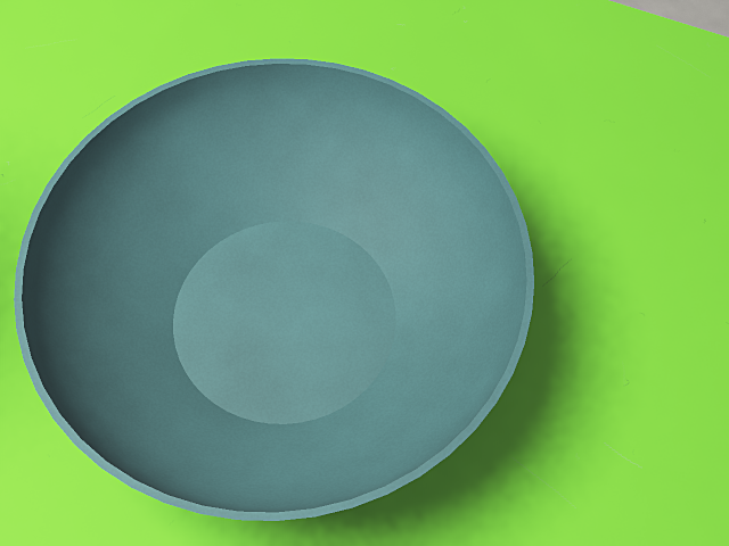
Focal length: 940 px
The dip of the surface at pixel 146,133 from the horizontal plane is 61 degrees.
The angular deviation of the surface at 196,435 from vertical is 53 degrees.
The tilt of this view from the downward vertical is 27 degrees.
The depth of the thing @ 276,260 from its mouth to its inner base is 4.2 centimetres.
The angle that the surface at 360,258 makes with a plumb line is 90 degrees.
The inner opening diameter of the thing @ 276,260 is 15.4 centimetres.
